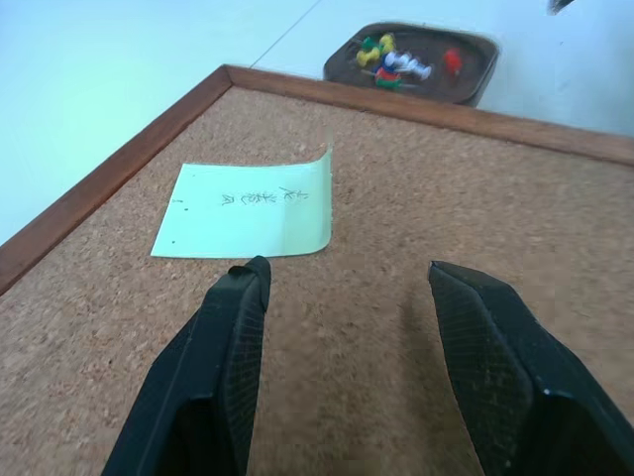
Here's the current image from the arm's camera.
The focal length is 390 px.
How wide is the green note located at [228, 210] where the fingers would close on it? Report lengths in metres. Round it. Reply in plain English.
Width-wise, the green note located at [228, 210] comes in at 0.07 m.
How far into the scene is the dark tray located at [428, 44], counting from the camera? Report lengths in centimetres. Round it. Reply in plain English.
From where the picture was taken, the dark tray located at [428, 44] is about 24 cm away.
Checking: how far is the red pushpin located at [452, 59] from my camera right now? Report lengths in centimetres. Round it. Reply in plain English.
Along the camera's viewing axis, the red pushpin located at [452, 59] is 22 cm out.
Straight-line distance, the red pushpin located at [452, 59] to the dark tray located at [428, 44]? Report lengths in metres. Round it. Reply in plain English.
The 3D distance between the red pushpin located at [452, 59] and the dark tray located at [428, 44] comes to 0.03 m.
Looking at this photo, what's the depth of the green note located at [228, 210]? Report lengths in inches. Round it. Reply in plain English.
In this image, the depth of the green note located at [228, 210] is roughly 6 in.
